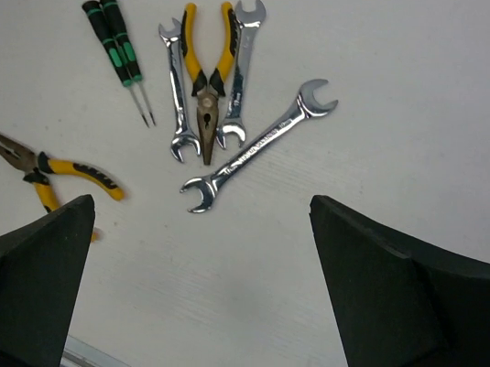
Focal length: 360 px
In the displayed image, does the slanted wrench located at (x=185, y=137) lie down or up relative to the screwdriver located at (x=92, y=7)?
down

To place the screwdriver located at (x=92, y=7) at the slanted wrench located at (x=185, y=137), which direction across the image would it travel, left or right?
right

